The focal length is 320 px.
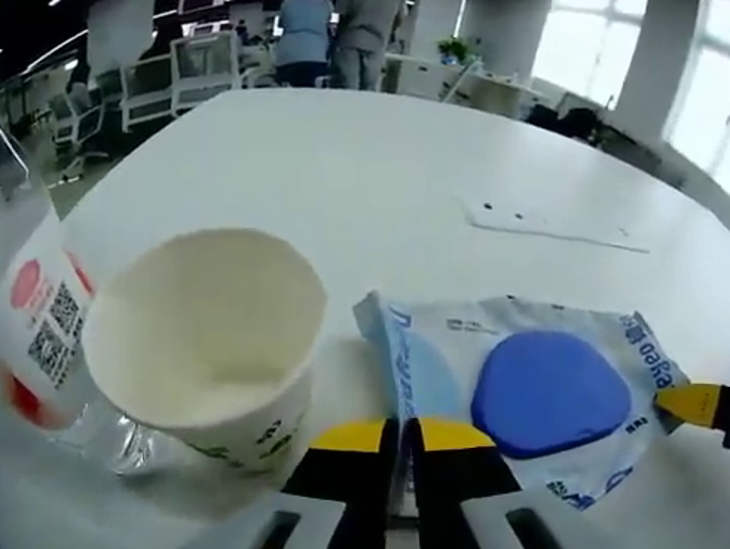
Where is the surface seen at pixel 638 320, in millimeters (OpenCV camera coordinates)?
(208, 34, 172)

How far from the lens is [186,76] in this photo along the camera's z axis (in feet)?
5.064

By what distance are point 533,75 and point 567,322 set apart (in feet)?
15.083

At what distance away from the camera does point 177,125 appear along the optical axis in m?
0.444

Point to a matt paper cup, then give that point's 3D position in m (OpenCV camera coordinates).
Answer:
(207, 345), at (-0.065, 0.028, 0.115)

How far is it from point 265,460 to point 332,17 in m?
2.516

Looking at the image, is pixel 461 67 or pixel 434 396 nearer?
pixel 434 396

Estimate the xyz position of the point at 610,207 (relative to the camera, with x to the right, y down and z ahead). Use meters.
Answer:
(0.394, -0.114, 0.390)

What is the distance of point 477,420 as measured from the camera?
0.127 metres

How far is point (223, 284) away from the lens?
0.333 ft

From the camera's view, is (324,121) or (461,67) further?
(461,67)

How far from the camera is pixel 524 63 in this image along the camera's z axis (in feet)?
10.841

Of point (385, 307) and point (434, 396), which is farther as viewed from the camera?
point (385, 307)

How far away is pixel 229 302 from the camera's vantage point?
0.105m

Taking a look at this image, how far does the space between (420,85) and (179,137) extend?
2.677 metres

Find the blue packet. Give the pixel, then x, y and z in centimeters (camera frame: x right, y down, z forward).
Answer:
[540,395], at (8.9, 6.2, 13.5)

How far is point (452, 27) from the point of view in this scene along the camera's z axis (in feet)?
12.672

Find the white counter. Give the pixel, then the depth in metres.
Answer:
(376, 186), 0.305 metres

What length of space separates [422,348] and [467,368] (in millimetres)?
25

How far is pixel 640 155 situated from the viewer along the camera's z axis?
152.8cm
